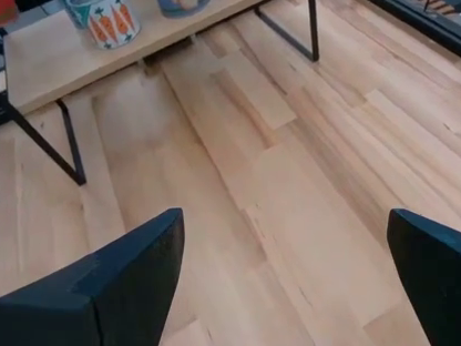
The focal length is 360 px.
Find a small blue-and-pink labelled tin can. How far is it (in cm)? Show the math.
Pixel: (96, 1)
Endpoints: (85, 23), (126, 2)
Apparent size = sqrt((126 - 85)^2 + (23 - 2)^2) = 46 px
Real size ≈ 5.2 cm
Distance from the camera = focal length * real size / apparent size = 360 * 5.2 / 46 = 40.7 cm
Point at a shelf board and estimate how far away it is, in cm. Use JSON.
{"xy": [57, 62], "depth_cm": 44.1}
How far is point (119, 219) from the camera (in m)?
0.465
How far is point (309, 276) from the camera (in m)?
0.373
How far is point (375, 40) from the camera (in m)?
0.585
